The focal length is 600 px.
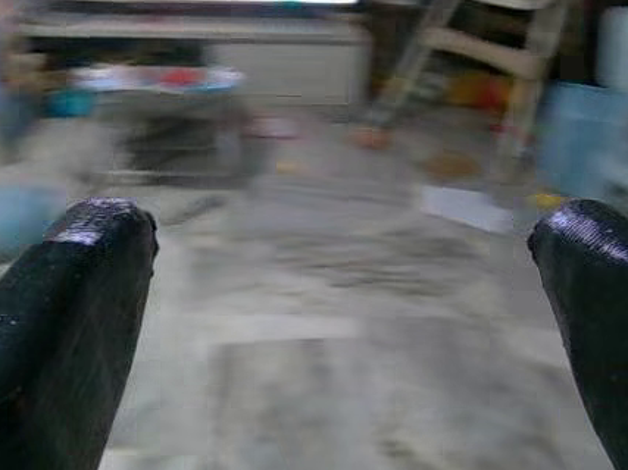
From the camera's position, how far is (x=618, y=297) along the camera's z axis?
8.0cm

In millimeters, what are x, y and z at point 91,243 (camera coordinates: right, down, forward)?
(-29, 1, 78)

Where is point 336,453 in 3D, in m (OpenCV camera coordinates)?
(0.035, 0.356, 1.000)

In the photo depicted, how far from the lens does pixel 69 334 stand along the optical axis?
0.067 m

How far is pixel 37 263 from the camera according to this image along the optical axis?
0.072 meters

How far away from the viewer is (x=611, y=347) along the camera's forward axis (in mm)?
81

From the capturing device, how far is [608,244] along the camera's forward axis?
3.32 inches

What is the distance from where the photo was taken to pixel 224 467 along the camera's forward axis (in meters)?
0.962

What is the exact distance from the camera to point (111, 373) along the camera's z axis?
0.267 ft

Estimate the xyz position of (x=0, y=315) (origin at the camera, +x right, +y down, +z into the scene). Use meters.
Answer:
(-0.034, 0.009, 0.064)

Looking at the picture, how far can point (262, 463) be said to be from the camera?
3.198 feet

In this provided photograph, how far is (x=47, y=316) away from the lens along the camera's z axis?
0.213ft
